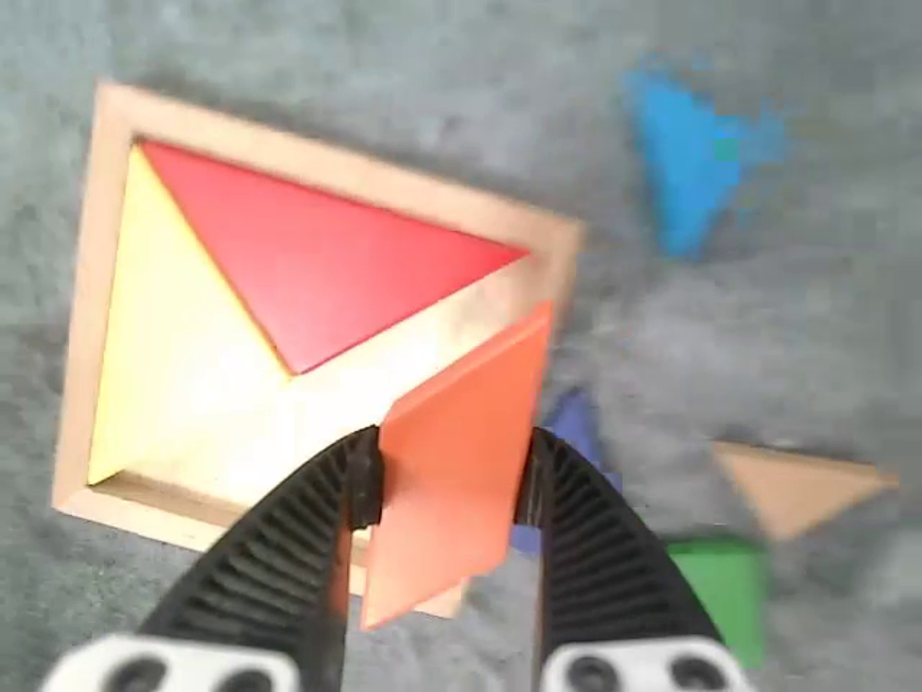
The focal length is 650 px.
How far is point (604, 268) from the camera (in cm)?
17.2
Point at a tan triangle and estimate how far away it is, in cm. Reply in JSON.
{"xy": [793, 482], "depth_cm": 17.8}
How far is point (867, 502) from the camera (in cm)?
18.4
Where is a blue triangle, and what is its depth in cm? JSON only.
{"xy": [692, 160], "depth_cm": 15.5}
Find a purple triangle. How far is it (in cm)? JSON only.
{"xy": [576, 426], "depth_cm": 17.9}
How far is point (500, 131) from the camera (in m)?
0.165
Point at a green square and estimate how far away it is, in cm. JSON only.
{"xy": [726, 584], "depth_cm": 18.6}
